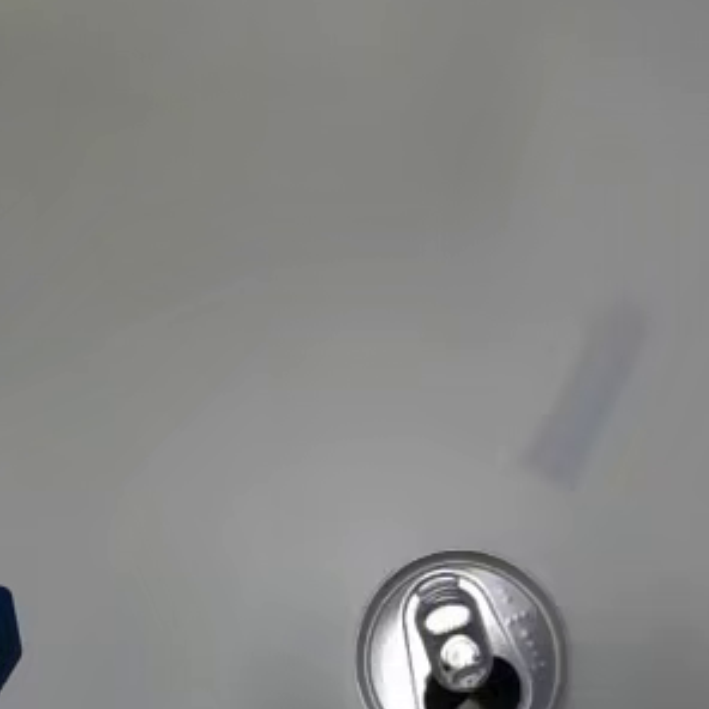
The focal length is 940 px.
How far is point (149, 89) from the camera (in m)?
0.43
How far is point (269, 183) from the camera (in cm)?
40.5
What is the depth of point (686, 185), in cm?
39.0
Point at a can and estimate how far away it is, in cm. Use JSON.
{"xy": [449, 659], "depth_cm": 22.2}
